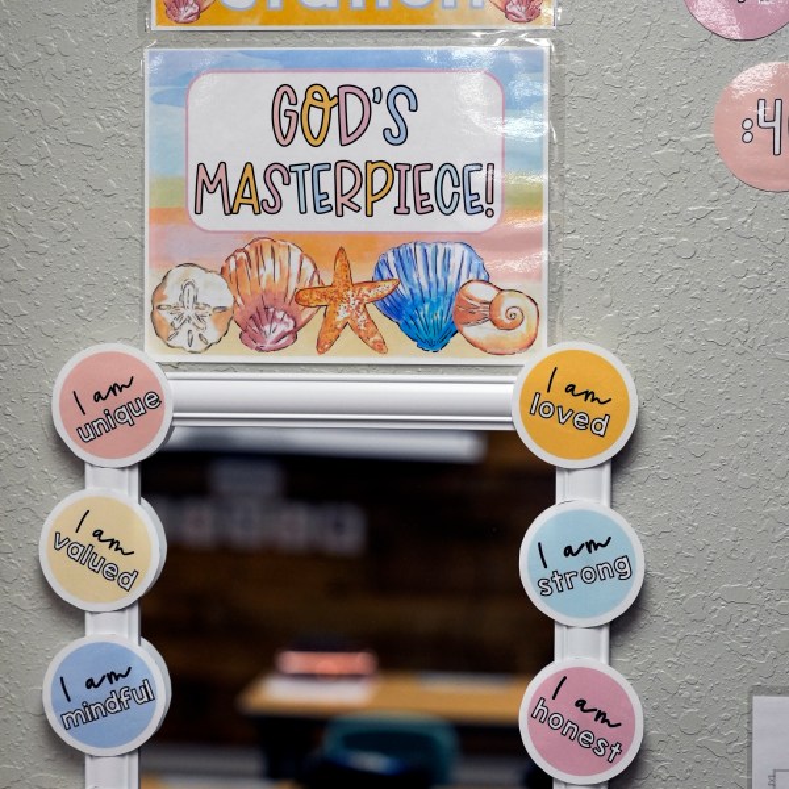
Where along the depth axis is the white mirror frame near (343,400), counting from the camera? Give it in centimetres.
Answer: 102.2 centimetres.
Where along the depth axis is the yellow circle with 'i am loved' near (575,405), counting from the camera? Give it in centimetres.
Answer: 101.0 centimetres.
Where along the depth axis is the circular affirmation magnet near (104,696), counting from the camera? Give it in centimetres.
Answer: 102.5 centimetres.
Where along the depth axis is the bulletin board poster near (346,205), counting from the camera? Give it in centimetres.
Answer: 102.8 centimetres.
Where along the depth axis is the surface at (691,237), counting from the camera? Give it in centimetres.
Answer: 101.6 centimetres.
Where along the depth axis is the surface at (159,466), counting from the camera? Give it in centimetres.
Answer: 103.9 centimetres.
